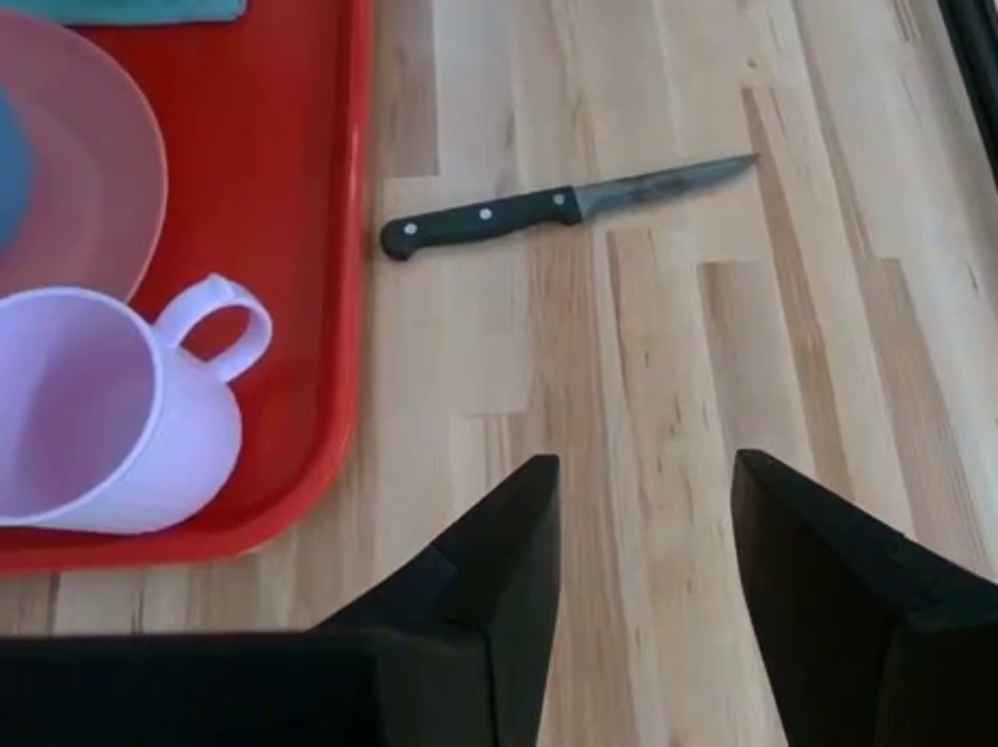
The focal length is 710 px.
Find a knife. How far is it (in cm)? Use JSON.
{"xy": [480, 221], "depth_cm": 36.5}
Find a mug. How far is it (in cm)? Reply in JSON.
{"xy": [72, 424], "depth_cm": 30.3}
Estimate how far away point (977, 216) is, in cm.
39.6
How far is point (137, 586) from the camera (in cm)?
31.1
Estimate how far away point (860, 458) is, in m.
0.348
